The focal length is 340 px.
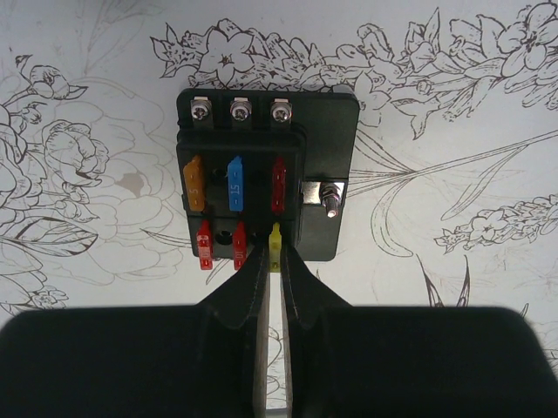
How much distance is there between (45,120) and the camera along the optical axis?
5.54 inches

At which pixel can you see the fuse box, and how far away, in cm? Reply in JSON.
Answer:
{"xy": [266, 174], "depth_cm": 13.1}

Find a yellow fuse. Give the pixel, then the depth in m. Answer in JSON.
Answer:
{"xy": [275, 237], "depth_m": 0.140}

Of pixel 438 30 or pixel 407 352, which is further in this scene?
pixel 438 30

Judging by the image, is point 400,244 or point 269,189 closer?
point 269,189

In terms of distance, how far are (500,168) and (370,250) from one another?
7.0 cm

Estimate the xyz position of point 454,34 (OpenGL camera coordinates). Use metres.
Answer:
(0.062, 0.062, -0.120)

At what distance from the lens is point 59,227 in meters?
0.174

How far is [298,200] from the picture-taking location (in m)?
0.139

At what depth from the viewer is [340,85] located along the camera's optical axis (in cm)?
13.1

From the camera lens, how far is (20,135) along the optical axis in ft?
0.475

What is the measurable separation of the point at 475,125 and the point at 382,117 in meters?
0.039

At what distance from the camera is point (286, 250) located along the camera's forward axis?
13.3cm

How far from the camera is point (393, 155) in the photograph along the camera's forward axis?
0.148m

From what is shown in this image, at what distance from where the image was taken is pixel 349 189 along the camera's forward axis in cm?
15.8

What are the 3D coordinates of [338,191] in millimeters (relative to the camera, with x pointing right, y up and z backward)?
(26, 8, -151)

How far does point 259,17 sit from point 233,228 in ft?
0.267

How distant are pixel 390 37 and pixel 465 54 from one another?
0.029 metres

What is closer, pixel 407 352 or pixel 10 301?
pixel 407 352
